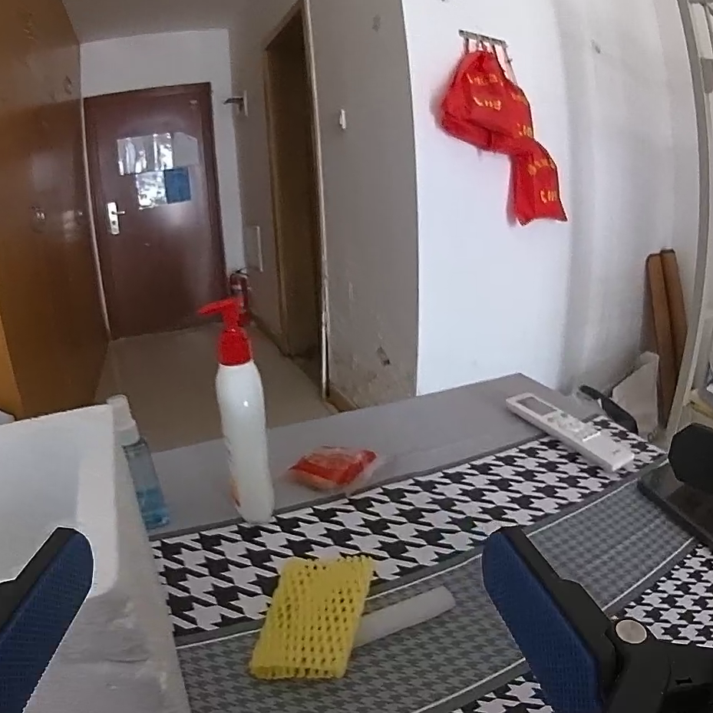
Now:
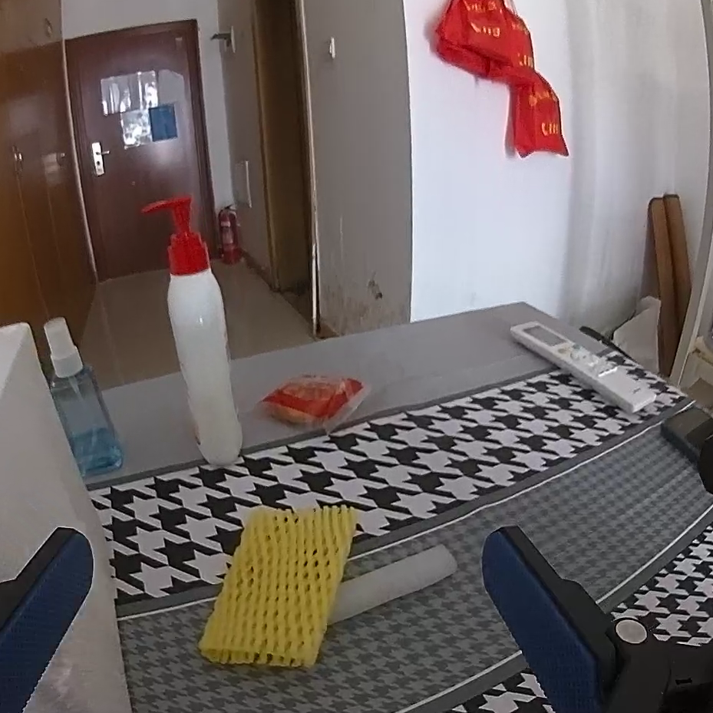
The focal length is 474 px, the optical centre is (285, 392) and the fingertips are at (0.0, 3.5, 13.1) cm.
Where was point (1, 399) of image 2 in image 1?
[114, 473]
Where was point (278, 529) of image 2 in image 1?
[309, 575]
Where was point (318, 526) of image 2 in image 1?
[342, 572]
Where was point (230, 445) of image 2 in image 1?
[265, 507]
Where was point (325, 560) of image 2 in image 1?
[348, 598]
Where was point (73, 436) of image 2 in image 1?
[136, 498]
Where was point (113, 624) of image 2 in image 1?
[174, 652]
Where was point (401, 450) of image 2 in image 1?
[409, 510]
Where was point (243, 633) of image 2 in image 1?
[286, 653]
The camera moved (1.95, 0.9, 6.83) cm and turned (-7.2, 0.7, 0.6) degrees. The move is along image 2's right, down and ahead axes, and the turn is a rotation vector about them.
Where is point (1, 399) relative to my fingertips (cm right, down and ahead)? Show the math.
In image 1: (114, 473)
Lens distortion: too large to triangulate
Depth ≈ 15.1 cm
Right of the camera ≈ -10.4 cm
Down from the camera ≈ 0.2 cm
From the fingertips = (right, down, depth) - fingertips = (-10.4, 0.2, 15.1) - (0.0, 3.5, 13.1) = (-10.4, -3.3, 2.0) cm
Between the fingers? no
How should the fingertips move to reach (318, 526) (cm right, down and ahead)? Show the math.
In image 1: (342, 572)
Lens distortion: too large to triangulate
Depth ≈ 26.7 cm
Right of the camera ≈ 1.9 cm
Down from the camera ≈ 7.8 cm
From the fingertips = (right, down, depth) - fingertips = (1.9, 7.8, 26.7) - (0.0, 3.5, 13.1) = (1.9, 4.3, 13.6) cm
Between the fingers? no
